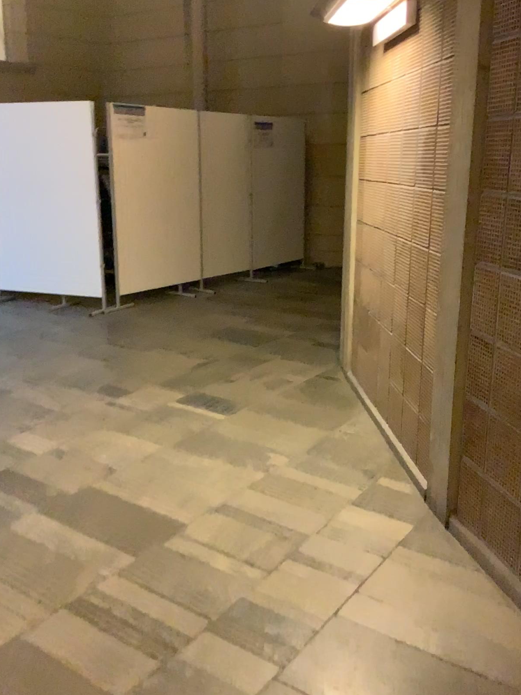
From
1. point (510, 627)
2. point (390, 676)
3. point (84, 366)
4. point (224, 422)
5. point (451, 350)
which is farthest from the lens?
point (84, 366)

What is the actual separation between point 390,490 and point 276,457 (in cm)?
61

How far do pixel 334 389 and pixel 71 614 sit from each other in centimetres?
249

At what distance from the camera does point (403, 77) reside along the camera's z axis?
3.17 m

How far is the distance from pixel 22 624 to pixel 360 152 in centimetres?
293

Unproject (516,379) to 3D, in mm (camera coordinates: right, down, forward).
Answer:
(841, 106, 2256)

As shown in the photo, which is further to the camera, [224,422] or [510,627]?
[224,422]

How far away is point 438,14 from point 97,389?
295 centimetres

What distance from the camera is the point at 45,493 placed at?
3.09 meters

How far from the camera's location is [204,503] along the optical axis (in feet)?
9.88

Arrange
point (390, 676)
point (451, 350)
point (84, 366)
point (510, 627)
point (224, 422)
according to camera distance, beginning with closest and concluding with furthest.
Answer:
1. point (390, 676)
2. point (510, 627)
3. point (451, 350)
4. point (224, 422)
5. point (84, 366)

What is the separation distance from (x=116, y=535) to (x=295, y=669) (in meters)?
0.99

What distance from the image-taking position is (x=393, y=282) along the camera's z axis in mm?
3406

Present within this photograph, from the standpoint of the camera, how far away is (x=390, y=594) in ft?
7.85

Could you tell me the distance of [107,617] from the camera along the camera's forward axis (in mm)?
2287

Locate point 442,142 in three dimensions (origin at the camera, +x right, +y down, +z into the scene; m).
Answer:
(0.70, -0.79, 2.63)

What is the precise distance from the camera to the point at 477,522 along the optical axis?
8.45 ft

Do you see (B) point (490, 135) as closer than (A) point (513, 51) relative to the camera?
No

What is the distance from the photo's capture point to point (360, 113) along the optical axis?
396 centimetres

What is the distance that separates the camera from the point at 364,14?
313 centimetres

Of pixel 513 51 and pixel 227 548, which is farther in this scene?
pixel 227 548

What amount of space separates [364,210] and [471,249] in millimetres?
1486

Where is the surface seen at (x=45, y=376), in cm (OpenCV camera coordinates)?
(-145, 19, 469)
